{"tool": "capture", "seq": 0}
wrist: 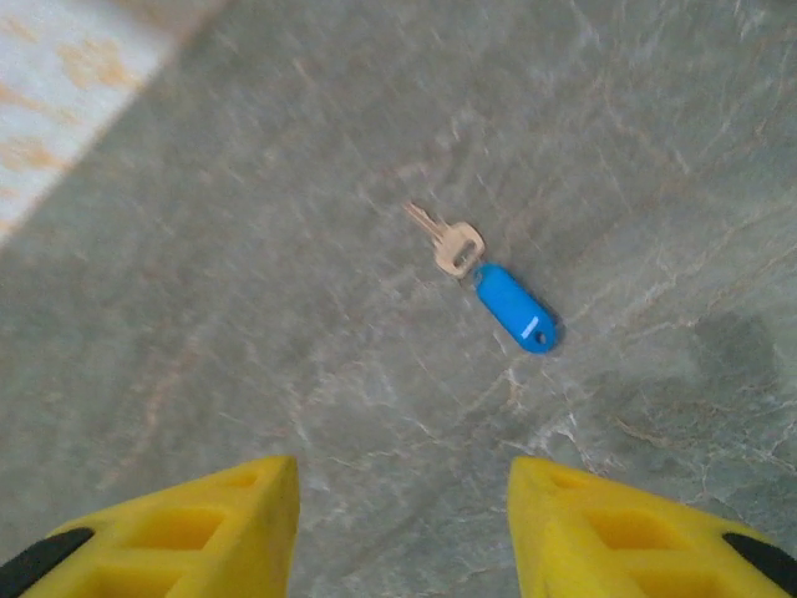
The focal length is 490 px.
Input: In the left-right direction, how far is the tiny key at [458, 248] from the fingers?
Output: Right: 0.027 metres
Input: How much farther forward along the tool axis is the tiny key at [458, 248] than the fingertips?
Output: About 0.158 metres
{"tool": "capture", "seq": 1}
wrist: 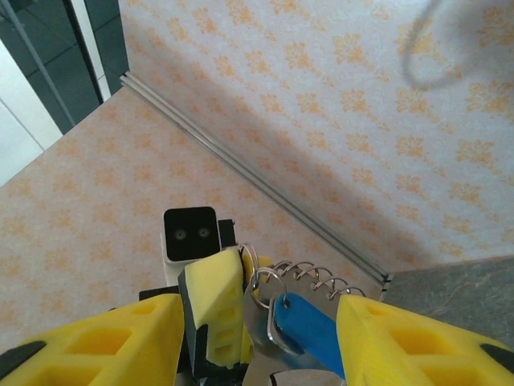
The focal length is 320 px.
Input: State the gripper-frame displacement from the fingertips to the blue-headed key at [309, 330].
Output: Right: 0.020 metres, down: 0.037 metres, forward: 0.023 metres
